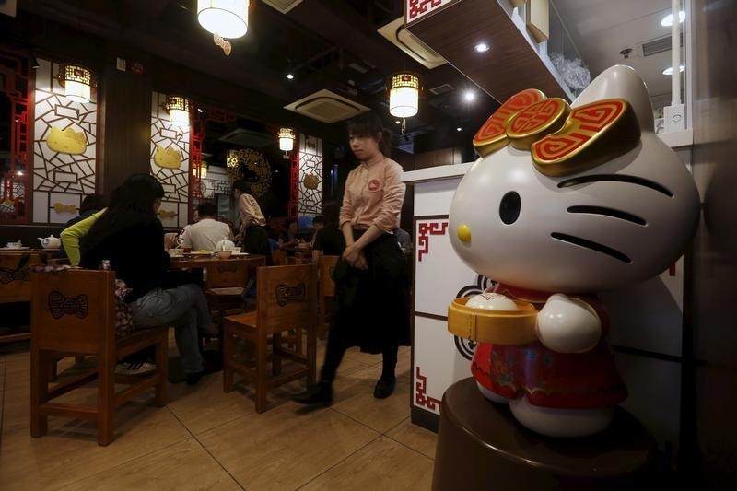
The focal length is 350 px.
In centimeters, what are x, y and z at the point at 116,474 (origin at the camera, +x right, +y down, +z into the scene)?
(-91, 83, 127)

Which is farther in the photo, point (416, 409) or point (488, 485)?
point (416, 409)

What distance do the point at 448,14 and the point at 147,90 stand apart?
4247 millimetres

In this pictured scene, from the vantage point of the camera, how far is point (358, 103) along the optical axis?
5.42 metres

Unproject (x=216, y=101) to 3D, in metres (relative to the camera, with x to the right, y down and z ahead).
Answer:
(-2.27, -2.15, 5.24)

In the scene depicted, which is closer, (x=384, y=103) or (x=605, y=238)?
(x=605, y=238)

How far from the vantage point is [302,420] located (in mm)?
1672

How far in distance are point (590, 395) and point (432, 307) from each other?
2.69 feet

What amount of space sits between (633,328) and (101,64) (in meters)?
5.58

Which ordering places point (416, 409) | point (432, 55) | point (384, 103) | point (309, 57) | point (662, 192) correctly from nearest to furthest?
point (662, 192) < point (416, 409) < point (432, 55) < point (309, 57) < point (384, 103)

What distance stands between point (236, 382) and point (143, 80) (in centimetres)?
421

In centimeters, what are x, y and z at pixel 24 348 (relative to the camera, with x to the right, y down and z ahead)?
(-271, 81, 276)

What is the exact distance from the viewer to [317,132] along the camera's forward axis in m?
6.77

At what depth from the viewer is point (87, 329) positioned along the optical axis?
4.82 feet

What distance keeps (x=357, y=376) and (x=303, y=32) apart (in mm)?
4109

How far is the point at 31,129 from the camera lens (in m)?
3.69

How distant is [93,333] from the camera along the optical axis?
1472 millimetres

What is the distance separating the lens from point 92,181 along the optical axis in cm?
414

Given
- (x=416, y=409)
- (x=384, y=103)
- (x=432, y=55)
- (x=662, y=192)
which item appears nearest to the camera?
(x=662, y=192)

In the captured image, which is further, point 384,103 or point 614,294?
point 384,103

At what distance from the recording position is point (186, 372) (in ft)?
6.83

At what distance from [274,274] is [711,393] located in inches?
62.8

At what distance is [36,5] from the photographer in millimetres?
3561
